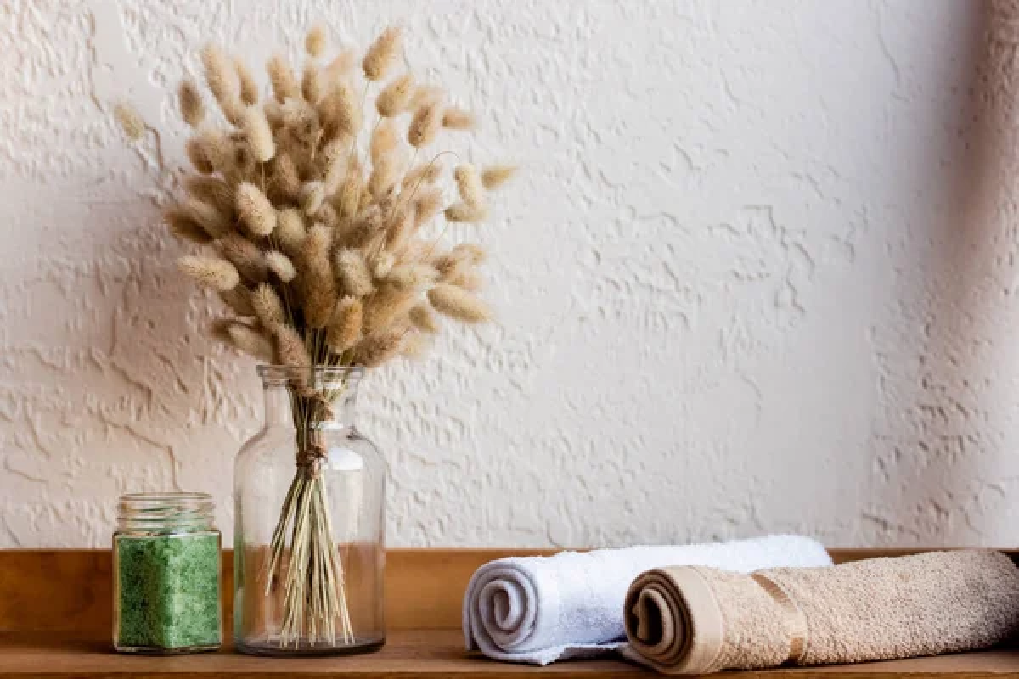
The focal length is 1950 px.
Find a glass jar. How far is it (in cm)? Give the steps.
Location: (309, 520)
Edges: (306, 652), (313, 367)
Size in pixels = sqrt((313 - 306)^2 + (652 - 367)^2) = 285 px
Actual size: about 17.1 cm
Depth = focal length * actual size / size in pixels = 1950 * 17.1 / 285 = 117.0 cm
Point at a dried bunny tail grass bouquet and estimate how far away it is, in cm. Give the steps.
Location: (325, 252)
Edges: (320, 639), (325, 38)
Size in pixels = sqrt((325 - 320)^2 + (639 - 38)^2) = 601 px
Actual size: about 36.0 cm
Depth = focal length * actual size / size in pixels = 1950 * 36.0 / 601 = 116.8 cm
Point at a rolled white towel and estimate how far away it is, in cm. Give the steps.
Location: (593, 593)
Edges: (464, 627), (817, 542)
Size in pixels = sqrt((817 - 464)^2 + (627 - 542)^2) = 363 px
Actual size: about 21.0 cm
Depth = focal length * actual size / size in pixels = 1950 * 21.0 / 363 = 112.8 cm
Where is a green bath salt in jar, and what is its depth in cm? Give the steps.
Location: (167, 574)
Edges: (165, 493), (167, 652)
Size in pixels = sqrt((167 - 165)^2 + (652 - 493)^2) = 159 px
Actual size: about 9.3 cm
Depth = focal length * actual size / size in pixels = 1950 * 9.3 / 159 = 114.1 cm
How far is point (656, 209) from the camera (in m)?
1.32
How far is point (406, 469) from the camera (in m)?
1.29
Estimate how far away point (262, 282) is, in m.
1.17
